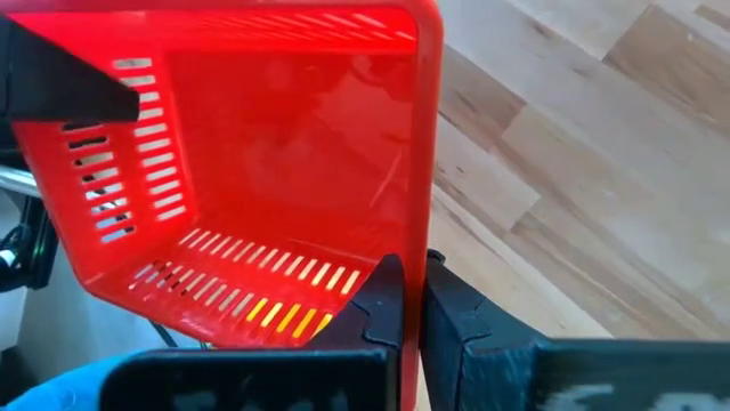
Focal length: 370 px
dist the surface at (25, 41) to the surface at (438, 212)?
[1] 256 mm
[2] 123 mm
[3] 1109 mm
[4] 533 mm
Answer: 1
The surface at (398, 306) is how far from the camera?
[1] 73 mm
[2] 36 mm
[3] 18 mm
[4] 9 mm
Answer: 1
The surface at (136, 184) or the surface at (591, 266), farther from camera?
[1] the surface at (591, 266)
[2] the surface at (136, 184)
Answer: 1
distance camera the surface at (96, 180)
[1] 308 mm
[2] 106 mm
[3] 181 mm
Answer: 3
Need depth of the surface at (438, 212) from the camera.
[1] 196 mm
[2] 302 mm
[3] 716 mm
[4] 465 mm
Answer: 2
